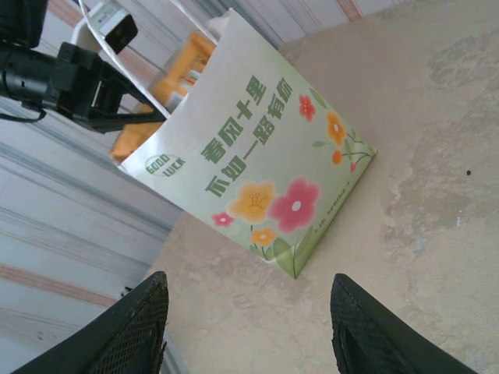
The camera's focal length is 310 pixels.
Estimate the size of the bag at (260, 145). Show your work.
Actual size ~ 18.2 cm
Endpoints: (206, 223), (306, 81)
Size in pixels = sqrt((306 - 206)**2 + (223 - 81)**2) = 174 px
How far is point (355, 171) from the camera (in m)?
0.386
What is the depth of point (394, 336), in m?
0.062
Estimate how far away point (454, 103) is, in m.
0.363
